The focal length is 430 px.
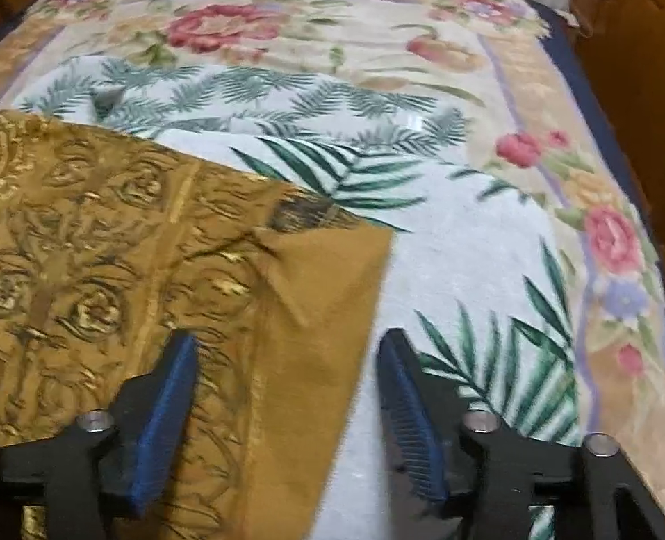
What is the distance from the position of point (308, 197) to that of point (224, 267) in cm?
4.2

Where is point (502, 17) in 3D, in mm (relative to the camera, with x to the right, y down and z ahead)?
(434, -594, 852)

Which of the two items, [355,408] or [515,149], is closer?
[355,408]

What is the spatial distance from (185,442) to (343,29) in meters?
0.85

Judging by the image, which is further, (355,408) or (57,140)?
(57,140)

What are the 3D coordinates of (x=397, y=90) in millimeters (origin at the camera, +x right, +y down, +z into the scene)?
(109, -284, 639)

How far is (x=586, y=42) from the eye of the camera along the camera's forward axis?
1.35m

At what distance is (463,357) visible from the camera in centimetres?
12.9

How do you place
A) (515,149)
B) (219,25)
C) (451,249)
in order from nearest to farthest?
(451,249), (515,149), (219,25)

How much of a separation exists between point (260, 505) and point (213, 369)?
0.134 ft

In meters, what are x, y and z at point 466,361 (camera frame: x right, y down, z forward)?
(0.042, 0.029, 0.129)

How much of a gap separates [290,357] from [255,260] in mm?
35

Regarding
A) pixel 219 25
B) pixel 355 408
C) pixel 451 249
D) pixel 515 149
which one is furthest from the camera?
pixel 219 25

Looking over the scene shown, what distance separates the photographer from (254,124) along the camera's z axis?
55.7 centimetres

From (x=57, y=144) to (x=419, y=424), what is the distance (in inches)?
7.43

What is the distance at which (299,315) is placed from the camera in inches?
4.97

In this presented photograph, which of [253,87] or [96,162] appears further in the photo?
[253,87]

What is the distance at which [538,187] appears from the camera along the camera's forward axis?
0.54m

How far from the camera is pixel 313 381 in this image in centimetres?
11.5

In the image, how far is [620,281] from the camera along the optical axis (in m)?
0.46

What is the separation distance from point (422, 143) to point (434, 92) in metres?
0.15

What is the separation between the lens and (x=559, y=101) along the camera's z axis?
671 millimetres

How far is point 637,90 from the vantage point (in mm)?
1051
